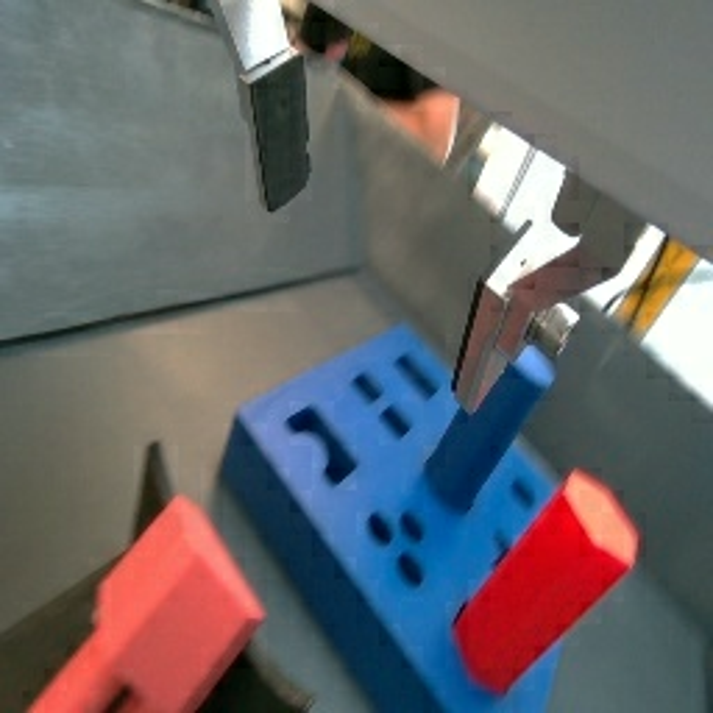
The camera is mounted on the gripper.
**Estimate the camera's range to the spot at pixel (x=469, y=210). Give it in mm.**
Roughly 553 millimetres from the viewpoint.

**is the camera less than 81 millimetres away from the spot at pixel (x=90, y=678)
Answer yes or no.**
no

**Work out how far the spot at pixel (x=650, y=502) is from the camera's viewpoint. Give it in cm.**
Around 46.6 centimetres.

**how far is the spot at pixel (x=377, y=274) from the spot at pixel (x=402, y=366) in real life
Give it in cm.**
20.0 centimetres

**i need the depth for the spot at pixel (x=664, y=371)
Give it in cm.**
Roughly 45.7 centimetres from the viewpoint.

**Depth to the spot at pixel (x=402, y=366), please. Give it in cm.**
Around 44.0 centimetres.

